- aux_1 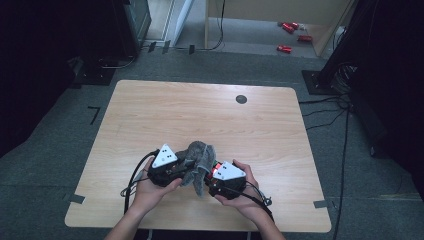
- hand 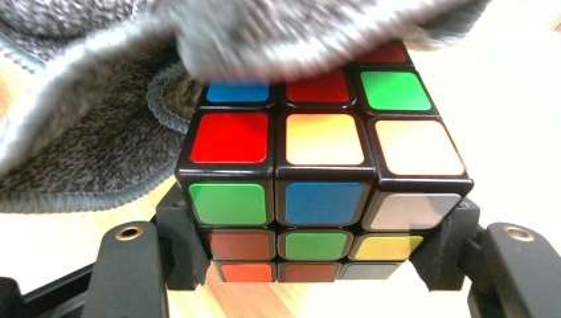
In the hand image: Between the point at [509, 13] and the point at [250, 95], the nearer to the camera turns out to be the point at [250, 95].
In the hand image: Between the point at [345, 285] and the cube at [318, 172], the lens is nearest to the cube at [318, 172].
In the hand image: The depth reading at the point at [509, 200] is 19cm.
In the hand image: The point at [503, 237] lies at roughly 6cm from the camera.
